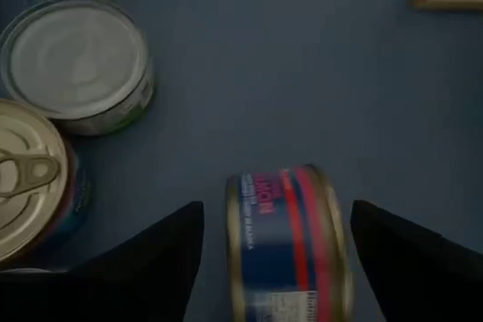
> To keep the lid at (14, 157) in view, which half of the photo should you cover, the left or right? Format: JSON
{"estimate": "right"}
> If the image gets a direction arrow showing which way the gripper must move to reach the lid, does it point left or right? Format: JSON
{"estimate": "left"}
